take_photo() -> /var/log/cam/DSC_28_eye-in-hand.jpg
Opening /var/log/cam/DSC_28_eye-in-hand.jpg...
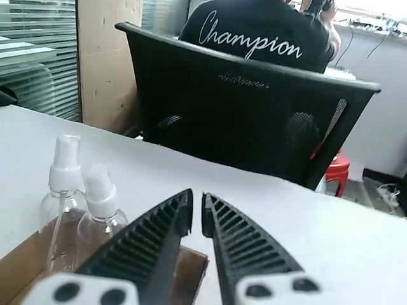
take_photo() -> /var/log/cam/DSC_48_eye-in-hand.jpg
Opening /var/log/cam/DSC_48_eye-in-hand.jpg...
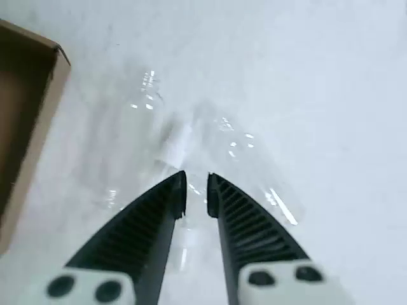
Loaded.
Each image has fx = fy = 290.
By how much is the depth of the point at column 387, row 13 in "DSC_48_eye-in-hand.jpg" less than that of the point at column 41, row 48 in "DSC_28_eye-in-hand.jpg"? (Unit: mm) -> 587 millimetres.
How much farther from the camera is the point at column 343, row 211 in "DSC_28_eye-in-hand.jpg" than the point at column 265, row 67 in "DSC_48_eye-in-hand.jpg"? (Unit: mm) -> 171 millimetres.
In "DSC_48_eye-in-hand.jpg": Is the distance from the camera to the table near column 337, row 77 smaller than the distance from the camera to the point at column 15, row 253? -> No.
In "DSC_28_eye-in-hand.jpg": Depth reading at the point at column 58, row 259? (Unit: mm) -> Around 262 millimetres.
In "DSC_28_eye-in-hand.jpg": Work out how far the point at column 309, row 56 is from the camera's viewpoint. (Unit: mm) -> Around 835 millimetres.
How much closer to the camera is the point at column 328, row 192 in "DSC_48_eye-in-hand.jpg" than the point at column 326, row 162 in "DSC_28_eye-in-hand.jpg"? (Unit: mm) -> 289 millimetres.
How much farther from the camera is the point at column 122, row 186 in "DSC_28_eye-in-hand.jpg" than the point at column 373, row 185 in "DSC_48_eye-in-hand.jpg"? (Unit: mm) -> 103 millimetres.
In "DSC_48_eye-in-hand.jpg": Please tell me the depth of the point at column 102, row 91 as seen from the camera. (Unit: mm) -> Around 240 millimetres.
